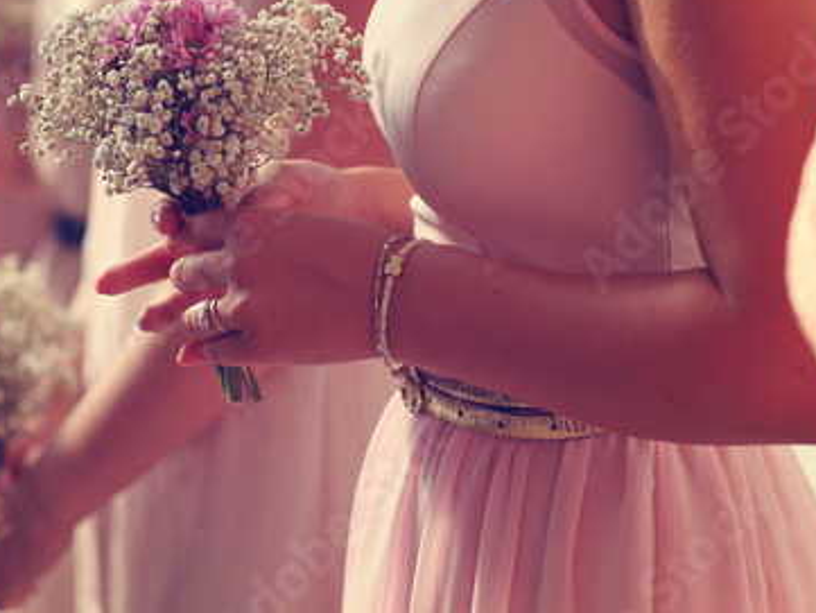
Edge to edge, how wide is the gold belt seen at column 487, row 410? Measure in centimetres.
It measures about 2.3 cm.
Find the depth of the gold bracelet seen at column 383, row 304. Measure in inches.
The gold bracelet seen at column 383, row 304 sits about 37.2 in away.
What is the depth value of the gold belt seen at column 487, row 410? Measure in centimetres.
101.2 cm, roughly.
